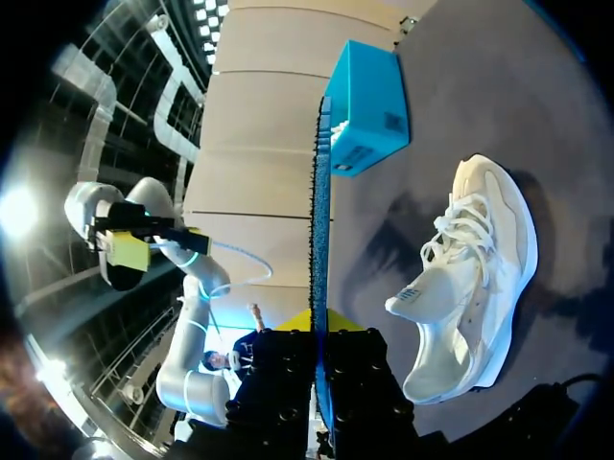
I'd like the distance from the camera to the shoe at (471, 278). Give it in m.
Roughly 0.13 metres.
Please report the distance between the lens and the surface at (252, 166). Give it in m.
Maybe 1.66 metres.
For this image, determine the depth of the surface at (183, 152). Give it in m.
Close to 4.62 metres.
